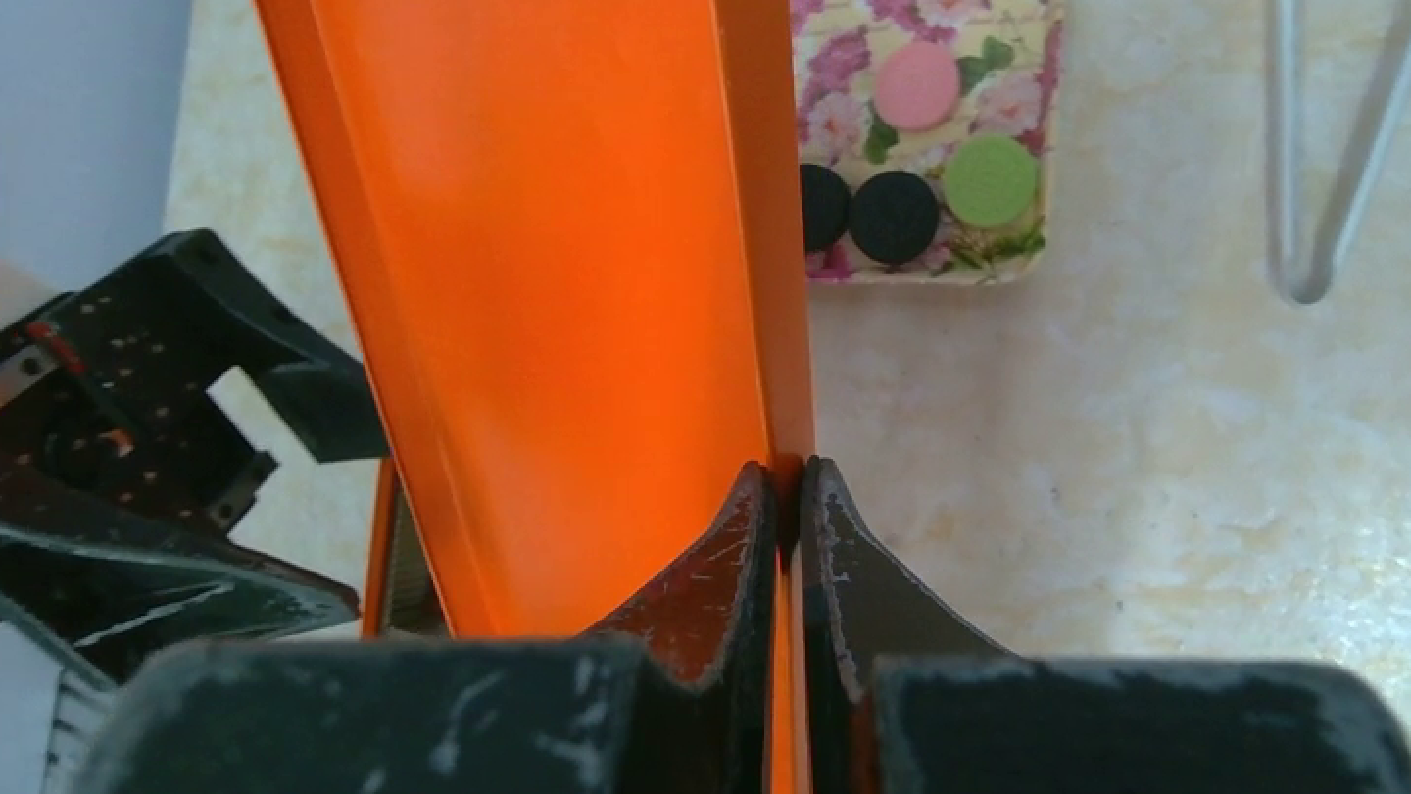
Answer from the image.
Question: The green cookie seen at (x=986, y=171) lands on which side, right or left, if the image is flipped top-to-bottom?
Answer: right

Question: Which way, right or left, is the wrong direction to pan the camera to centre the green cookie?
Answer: left

